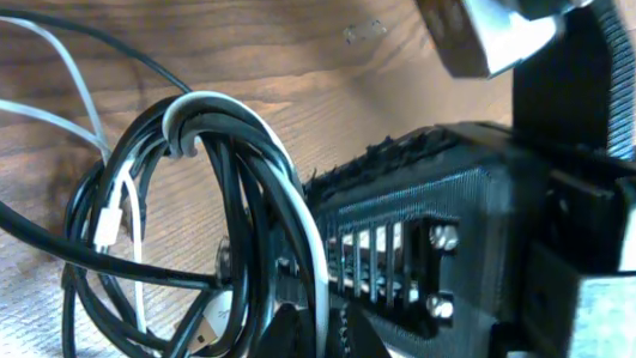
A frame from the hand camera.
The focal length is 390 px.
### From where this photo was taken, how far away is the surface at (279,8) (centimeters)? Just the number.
31.9

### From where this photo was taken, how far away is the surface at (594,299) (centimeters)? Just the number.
7.7

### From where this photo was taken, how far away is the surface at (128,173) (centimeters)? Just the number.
15.8

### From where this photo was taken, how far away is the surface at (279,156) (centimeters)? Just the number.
10.6

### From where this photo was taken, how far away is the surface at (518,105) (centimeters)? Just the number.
13.3

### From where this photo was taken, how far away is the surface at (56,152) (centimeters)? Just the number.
19.7

